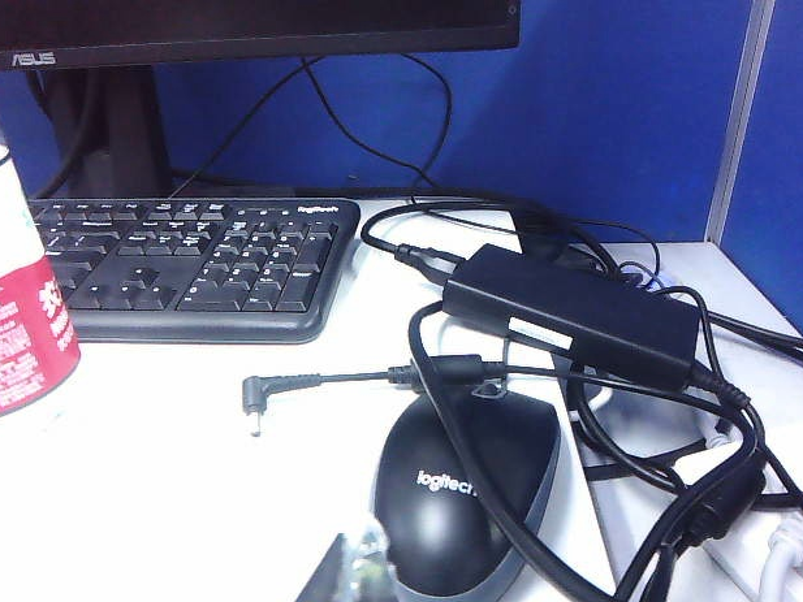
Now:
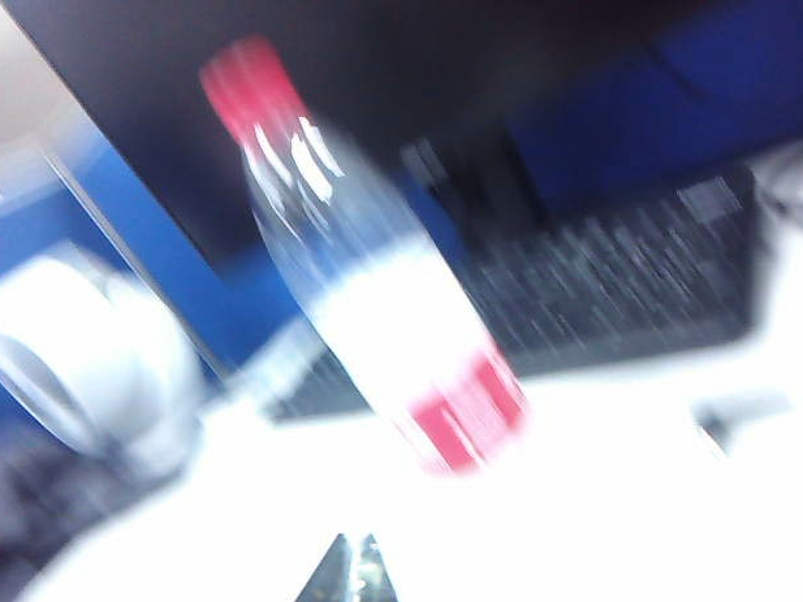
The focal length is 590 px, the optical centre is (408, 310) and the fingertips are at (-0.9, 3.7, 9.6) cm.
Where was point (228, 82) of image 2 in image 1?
out of view
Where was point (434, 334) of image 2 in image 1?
out of view
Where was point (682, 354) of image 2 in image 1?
[257, 346]
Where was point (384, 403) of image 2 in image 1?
out of view
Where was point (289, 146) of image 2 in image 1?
out of view
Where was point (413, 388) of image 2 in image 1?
out of view
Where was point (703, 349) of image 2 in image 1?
[277, 345]
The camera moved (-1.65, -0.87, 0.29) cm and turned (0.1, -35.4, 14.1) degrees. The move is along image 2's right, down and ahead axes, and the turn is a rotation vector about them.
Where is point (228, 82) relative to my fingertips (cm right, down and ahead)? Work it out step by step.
Match in image 1: out of view, so can't triangulate
Depth by eye ≈ 16.6 cm
Right of the camera = (x - centre x) · depth / focal length = (228 - 408) · 16.6 / 590 = -5.1 cm
Down from the camera = (y - centre y) · depth / focal length = (82 - 310) · 16.6 / 590 = -6.4 cm
From the fingertips = (right, down, depth) - fingertips = (-5.1, -6.4, 16.6) - (-0.9, 3.7, 9.6) = (-4.2, -10.1, 7.0) cm
Between the fingers? no
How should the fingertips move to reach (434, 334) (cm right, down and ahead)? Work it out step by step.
Match in image 1: out of view, so can't triangulate
Depth by eye ≈ 17.7 cm
Right of the camera = (x - centre x) · depth / focal length = (434 - 408) · 17.7 / 590 = 0.8 cm
Down from the camera = (y - centre y) · depth / focal length = (334 - 310) · 17.7 / 590 = 0.7 cm
From the fingertips = (right, down, depth) - fingertips = (0.8, 0.7, 17.7) - (-0.9, 3.7, 9.6) = (1.7, -3.0, 8.1) cm
Between the fingers? no
